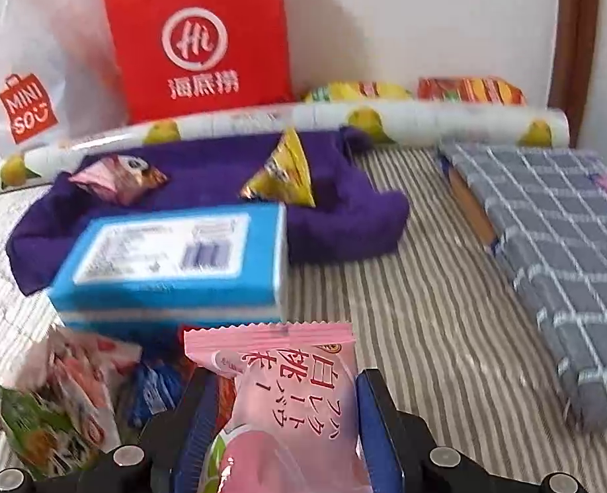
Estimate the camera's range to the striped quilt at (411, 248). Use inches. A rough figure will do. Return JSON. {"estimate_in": 13}
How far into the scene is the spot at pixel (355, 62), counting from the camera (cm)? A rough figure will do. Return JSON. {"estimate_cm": 59}
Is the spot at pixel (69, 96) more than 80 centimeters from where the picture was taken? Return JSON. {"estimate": false}
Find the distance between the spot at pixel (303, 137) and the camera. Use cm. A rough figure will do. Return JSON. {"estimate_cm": 47}
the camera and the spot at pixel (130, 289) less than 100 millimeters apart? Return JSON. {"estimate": false}
